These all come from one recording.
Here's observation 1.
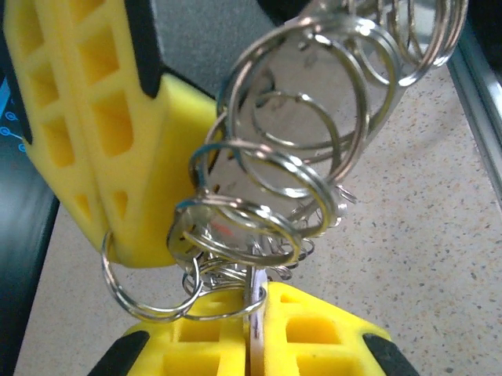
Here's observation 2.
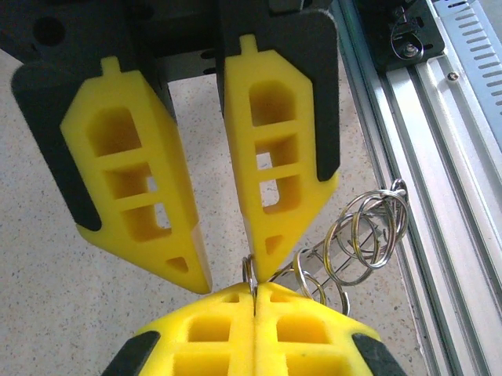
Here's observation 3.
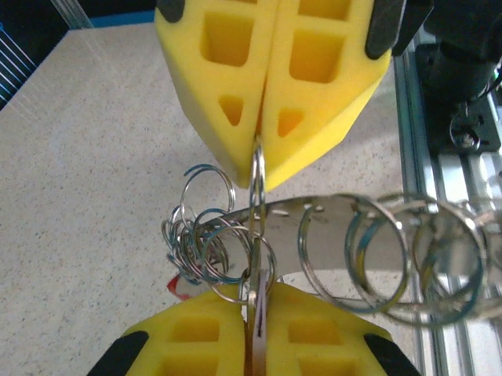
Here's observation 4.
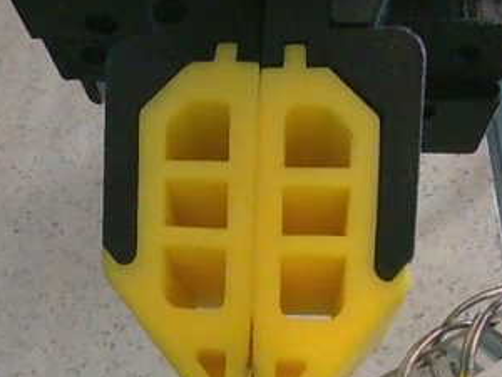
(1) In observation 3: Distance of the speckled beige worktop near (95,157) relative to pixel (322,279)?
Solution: About 37.0 cm
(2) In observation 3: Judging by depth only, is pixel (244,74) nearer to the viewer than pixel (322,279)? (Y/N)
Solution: Y
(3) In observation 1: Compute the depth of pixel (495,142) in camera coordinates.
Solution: About 26.7 cm
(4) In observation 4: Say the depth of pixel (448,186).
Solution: About 39.6 cm
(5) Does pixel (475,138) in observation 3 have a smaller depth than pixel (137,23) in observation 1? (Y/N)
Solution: N
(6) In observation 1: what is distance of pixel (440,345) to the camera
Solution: About 23.4 cm
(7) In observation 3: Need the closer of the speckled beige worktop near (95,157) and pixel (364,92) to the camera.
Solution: Pixel (364,92)
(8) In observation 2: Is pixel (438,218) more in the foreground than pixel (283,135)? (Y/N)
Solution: N
